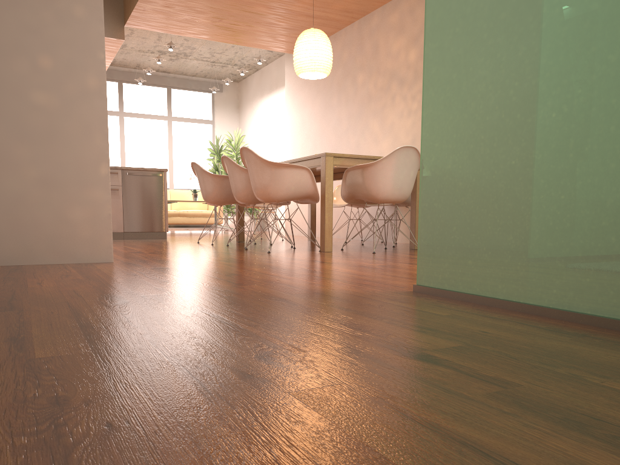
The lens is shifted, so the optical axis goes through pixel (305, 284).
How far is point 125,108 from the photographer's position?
11.3 metres

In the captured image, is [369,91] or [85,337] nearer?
[85,337]

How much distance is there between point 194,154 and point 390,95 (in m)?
6.82

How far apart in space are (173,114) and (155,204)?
18.9ft

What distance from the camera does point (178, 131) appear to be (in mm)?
11896

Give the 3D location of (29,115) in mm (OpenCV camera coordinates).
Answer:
(-1574, -962, 3041)

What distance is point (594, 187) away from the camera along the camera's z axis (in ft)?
4.63

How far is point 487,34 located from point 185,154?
11045 millimetres

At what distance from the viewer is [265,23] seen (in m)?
6.97

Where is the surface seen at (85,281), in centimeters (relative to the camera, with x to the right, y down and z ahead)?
(-96, -1, 233)

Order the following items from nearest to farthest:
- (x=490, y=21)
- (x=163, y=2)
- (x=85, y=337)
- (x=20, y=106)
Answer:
(x=85, y=337)
(x=490, y=21)
(x=20, y=106)
(x=163, y=2)

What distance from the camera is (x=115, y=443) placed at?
67 cm

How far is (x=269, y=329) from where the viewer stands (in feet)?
4.47

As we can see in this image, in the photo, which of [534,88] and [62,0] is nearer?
[534,88]

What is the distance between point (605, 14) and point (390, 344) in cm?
102

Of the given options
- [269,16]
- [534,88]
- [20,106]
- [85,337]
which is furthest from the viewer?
[269,16]

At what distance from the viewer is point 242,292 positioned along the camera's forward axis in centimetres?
202

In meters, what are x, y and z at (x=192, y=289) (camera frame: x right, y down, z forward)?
(-0.45, 0.02, 2.11)

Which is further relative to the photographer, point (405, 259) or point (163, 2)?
point (163, 2)

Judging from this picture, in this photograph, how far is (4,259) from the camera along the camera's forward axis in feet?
10.0

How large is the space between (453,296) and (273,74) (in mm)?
9889

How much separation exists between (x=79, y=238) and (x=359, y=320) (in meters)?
2.35

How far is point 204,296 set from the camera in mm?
1921
